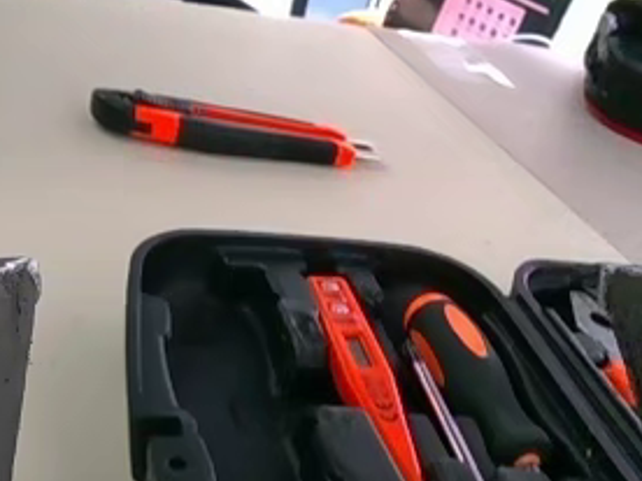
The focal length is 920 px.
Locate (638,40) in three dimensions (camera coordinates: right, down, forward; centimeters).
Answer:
(23.1, -14.6, 68.8)

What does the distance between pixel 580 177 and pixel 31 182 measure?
12.89 inches

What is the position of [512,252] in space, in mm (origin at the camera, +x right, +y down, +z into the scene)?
(90, 5, 441)

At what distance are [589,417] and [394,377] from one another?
63 mm

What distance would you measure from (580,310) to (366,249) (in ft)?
0.287

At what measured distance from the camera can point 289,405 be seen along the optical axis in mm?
294

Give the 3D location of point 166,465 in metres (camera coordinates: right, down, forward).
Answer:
(-0.040, 0.058, 0.233)

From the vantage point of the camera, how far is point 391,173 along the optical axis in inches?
19.58

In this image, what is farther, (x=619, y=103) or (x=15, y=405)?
(x=619, y=103)

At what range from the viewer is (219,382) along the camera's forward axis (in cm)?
29.6

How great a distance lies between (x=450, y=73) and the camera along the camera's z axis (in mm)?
703

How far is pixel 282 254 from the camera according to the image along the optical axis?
1.107 ft

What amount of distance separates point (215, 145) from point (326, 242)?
13.5cm

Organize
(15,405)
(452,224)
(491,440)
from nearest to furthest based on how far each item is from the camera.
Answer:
(15,405) < (491,440) < (452,224)

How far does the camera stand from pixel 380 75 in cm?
66.2

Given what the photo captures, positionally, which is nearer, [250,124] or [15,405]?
[15,405]

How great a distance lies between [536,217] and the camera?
1.608ft

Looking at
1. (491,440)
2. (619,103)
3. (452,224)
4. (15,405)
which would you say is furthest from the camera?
(619,103)

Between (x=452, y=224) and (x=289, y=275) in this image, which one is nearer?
(x=289, y=275)

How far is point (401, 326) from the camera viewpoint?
0.340 m

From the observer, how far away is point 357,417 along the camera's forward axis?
274mm

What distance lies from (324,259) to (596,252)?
0.602 ft

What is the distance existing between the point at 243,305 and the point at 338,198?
0.431 feet
